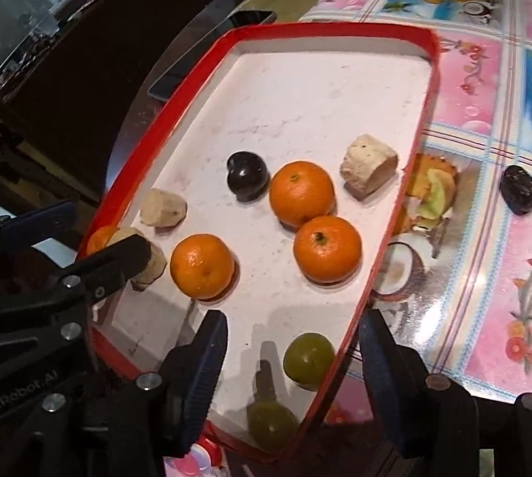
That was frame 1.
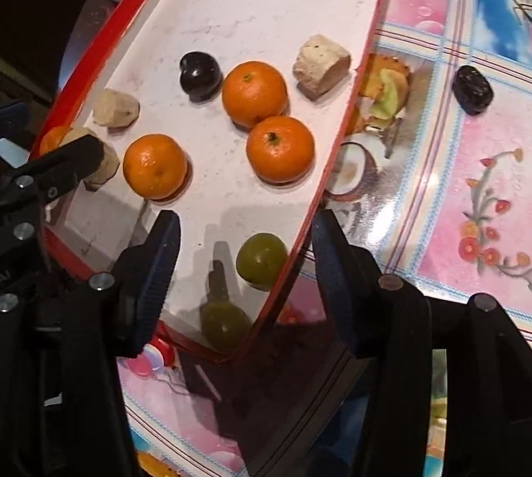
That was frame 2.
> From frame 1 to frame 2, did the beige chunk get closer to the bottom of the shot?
No
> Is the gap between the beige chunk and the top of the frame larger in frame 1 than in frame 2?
Yes
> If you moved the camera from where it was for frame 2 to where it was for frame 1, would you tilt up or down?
Up
